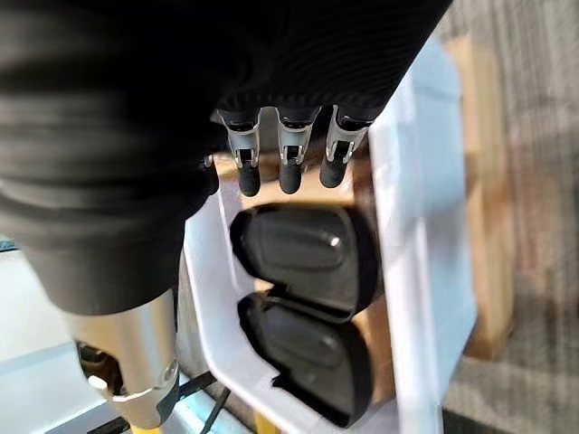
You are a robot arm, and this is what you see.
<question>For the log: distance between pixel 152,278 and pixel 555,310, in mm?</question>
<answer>571 millimeters</answer>
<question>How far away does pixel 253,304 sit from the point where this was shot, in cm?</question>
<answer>43.4 centimeters</answer>
